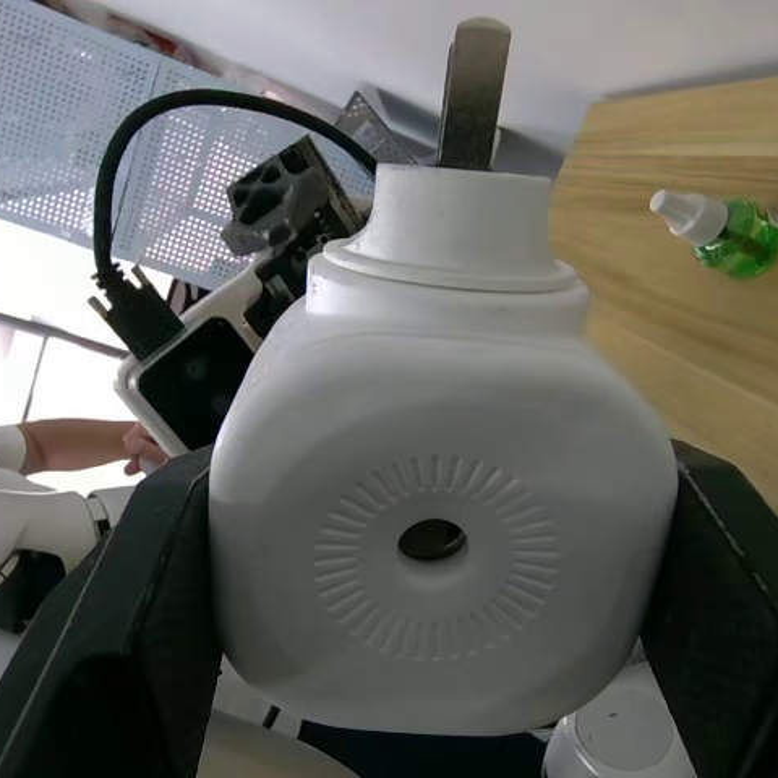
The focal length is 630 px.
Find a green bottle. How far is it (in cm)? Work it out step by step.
Location: (735, 235)
Edges: (701, 262), (724, 203)
Size in the image = sqrt((724 - 701)**2 + (262 - 203)**2) = 63 px
True size ~ 3.8 cm
Depth = focal length * true size / size in the image = 630 * 3.8 / 63 = 38.0 cm
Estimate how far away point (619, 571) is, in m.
0.076
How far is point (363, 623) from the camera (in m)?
0.079
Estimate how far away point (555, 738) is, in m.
0.356
